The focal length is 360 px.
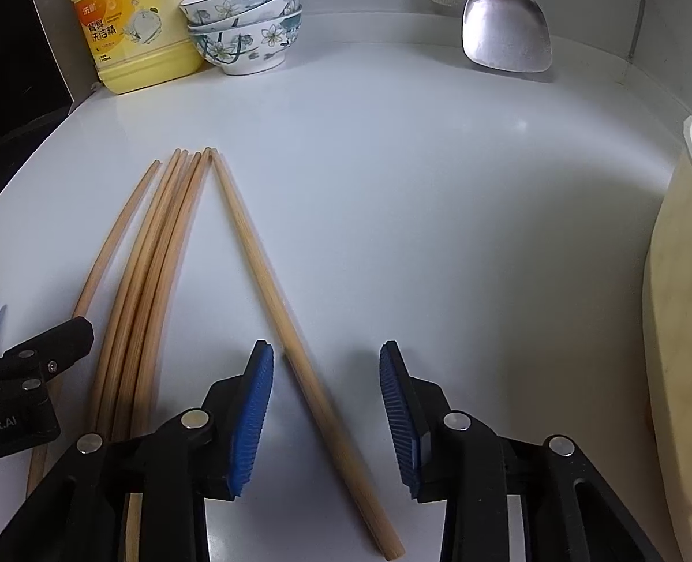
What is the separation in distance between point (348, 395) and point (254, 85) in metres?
0.286

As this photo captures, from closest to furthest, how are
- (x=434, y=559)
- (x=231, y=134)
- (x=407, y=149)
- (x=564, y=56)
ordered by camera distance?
(x=434, y=559) < (x=407, y=149) < (x=231, y=134) < (x=564, y=56)

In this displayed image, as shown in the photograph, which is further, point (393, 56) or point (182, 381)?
point (393, 56)

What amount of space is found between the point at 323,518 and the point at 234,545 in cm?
3.3

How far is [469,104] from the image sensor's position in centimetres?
24.8

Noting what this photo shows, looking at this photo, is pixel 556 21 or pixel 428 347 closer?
pixel 428 347

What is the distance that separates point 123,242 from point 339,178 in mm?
131

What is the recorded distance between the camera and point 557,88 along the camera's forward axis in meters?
0.282

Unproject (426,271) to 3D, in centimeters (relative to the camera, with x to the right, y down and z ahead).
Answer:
(3.6, -0.4, 15.5)

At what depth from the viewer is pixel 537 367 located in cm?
12.6

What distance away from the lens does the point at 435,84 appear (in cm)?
27.1

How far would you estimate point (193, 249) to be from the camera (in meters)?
0.168

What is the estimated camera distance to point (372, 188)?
189 mm

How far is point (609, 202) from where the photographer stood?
0.181 m

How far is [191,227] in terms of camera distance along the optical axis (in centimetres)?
17.7

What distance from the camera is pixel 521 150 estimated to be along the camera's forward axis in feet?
0.690

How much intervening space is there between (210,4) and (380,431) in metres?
0.331

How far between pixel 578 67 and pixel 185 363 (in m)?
0.511

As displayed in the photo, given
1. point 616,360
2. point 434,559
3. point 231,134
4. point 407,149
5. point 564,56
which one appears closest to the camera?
point 434,559

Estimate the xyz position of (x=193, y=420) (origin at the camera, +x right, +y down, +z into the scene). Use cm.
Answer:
(-3.4, 3.2, 7.0)

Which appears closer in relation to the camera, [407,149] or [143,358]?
[143,358]

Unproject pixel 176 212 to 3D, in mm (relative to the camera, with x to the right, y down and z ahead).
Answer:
(-95, -38, 182)

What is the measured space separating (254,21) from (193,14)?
60mm
